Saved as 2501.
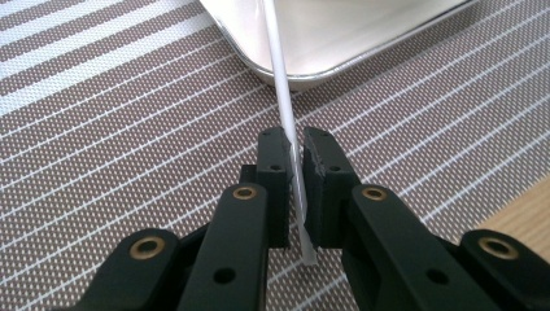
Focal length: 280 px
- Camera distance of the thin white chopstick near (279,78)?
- Looks like 107 mm.
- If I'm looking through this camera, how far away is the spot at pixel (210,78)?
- Roughly 140 mm from the viewpoint.
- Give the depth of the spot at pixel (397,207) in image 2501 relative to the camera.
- Close to 67 mm.
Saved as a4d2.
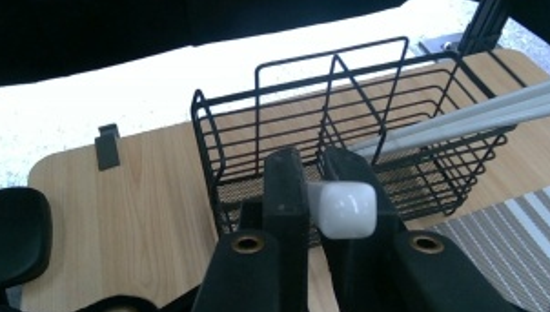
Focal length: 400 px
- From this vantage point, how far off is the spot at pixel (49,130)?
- Around 1258 mm.
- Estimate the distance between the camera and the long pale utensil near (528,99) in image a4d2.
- Roughly 240 mm.
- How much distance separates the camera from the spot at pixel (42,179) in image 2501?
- Estimated at 120 mm.
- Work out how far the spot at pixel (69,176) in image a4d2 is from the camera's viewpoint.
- The depth is 382 mm.
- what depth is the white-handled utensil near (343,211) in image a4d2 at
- Depth: 74 mm.
